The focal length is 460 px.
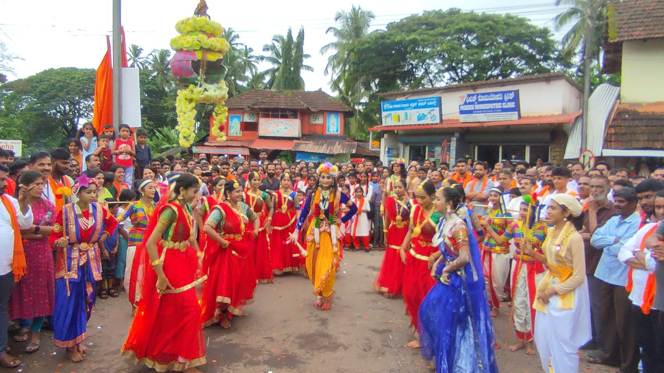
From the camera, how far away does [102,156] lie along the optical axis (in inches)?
316

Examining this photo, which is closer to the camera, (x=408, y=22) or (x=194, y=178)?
(x=194, y=178)

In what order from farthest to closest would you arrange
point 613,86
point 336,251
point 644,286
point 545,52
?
point 545,52, point 613,86, point 336,251, point 644,286

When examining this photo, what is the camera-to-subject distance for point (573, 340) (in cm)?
384

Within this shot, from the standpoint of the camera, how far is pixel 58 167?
16.8 ft

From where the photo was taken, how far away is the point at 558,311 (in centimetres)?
387

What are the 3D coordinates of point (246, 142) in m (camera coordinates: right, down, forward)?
(-5.39, -2.79, 28.76)

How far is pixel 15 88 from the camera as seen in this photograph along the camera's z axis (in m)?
33.8

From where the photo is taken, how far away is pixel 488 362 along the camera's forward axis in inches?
160

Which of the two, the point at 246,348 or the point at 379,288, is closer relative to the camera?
the point at 246,348

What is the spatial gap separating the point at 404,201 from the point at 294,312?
236 cm

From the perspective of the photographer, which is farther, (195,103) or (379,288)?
(379,288)

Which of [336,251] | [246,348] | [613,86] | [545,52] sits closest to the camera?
[246,348]

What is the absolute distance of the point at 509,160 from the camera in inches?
656

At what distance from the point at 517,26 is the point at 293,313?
24.8 metres

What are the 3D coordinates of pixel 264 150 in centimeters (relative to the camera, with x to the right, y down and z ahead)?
(-417, -224, 2799)

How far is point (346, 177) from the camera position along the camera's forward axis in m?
10.5

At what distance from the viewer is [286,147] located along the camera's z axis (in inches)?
1093

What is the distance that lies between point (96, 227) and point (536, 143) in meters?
14.8

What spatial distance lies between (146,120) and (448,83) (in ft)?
69.3

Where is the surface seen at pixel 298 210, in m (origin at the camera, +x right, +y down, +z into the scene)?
(-0.65, 0.46, 8.77)

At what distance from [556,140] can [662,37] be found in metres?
4.16

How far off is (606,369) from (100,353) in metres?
5.10
